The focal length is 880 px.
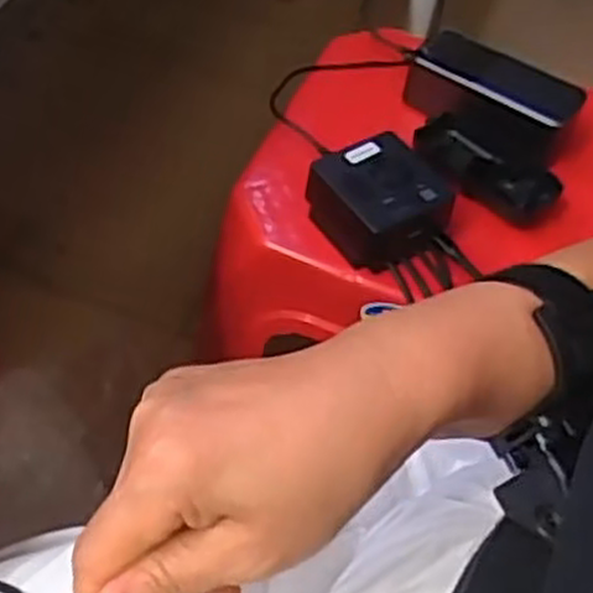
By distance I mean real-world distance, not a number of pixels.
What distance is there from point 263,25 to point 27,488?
87.7 centimetres

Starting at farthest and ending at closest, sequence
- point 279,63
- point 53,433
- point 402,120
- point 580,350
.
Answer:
point 279,63 → point 53,433 → point 402,120 → point 580,350

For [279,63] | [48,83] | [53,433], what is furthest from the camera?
[279,63]

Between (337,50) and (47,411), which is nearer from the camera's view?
(337,50)

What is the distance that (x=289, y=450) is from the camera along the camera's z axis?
282 millimetres

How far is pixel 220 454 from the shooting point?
0.913 ft

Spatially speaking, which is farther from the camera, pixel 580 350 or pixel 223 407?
pixel 580 350

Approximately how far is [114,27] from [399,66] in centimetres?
77.0

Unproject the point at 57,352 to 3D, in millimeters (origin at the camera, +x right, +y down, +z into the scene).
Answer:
(-303, 70, 1095)

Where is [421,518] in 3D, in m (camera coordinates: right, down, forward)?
(0.054, 0.097, 0.402)

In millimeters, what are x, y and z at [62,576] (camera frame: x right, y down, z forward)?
(-115, 136, 429)

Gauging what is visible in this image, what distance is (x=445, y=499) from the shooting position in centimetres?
40.9

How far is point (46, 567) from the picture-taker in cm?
43.7

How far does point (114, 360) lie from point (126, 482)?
2.319ft

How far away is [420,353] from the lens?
1.021ft

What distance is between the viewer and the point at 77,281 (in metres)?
1.14

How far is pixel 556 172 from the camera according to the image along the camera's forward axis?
0.66 meters

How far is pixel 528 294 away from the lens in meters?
0.34

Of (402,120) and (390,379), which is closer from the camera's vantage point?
(390,379)

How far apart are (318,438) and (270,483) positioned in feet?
0.07

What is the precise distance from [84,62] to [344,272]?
0.91 m

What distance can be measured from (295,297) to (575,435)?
32.4cm

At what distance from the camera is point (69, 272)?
3.734 ft
